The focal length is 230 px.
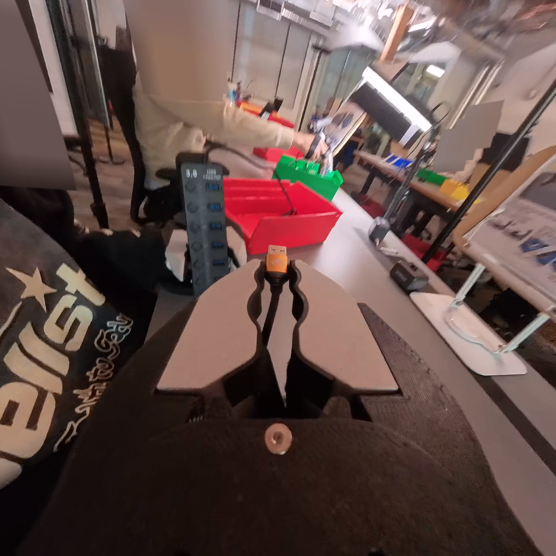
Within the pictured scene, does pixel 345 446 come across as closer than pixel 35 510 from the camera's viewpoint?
Yes

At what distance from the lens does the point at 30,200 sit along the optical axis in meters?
0.317

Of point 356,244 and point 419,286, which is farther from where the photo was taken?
point 356,244

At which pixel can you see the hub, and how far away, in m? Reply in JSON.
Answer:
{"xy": [203, 210], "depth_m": 0.271}

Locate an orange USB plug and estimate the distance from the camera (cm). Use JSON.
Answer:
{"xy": [276, 261], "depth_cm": 13.3}

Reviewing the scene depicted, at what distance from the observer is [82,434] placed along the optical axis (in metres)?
0.055

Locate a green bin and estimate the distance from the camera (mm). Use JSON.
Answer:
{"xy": [309, 177], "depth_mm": 987}

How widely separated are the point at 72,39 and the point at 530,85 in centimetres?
618.9

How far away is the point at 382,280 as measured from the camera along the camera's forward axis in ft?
2.042

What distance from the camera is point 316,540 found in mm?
38

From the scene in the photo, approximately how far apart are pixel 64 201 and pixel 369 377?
0.498 meters

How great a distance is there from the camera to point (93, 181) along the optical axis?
29.24 inches

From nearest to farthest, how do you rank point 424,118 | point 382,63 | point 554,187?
1. point 554,187
2. point 424,118
3. point 382,63

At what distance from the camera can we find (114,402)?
0.060 m

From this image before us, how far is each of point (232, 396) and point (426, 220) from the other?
2.864 metres

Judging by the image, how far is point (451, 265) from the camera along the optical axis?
2.442 metres

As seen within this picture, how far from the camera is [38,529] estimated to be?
41 millimetres

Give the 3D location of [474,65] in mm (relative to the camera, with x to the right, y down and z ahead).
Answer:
(3679, -3988, 4368)

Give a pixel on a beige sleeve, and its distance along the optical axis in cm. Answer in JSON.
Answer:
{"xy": [210, 129], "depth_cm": 87.9}

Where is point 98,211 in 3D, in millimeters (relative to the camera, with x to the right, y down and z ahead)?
(-610, -226, 794)

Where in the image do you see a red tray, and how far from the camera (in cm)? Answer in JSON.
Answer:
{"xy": [288, 231], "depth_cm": 56.2}

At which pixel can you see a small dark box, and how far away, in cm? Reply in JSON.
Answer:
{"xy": [409, 279], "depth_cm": 59.3}

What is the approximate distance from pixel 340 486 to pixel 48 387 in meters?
0.334
